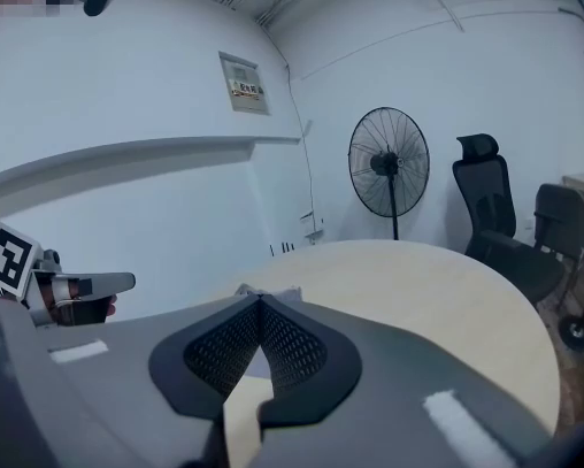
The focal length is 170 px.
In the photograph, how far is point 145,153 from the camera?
66.7 centimetres

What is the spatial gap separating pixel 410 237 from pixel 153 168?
208.2 cm

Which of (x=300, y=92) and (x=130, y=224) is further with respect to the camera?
(x=300, y=92)

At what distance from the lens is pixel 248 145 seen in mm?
1230

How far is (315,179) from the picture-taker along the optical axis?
5.866 feet

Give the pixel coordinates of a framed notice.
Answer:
[243, 84]

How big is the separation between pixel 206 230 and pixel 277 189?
704 millimetres

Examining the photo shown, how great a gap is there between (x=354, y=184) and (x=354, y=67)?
3.941 ft

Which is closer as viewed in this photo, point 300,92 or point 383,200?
point 383,200

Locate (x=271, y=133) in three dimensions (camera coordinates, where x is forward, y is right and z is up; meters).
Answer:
(1.273, -0.148, 0.821)

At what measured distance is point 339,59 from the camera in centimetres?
114.9

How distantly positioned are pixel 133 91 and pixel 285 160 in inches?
49.95

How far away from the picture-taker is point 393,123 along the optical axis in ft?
3.30

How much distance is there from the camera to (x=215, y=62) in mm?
793

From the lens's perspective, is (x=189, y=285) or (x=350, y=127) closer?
(x=189, y=285)

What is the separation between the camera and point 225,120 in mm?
922

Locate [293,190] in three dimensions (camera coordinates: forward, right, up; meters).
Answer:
(1.596, 0.022, 0.409)

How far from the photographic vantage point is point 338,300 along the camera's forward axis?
0.48m
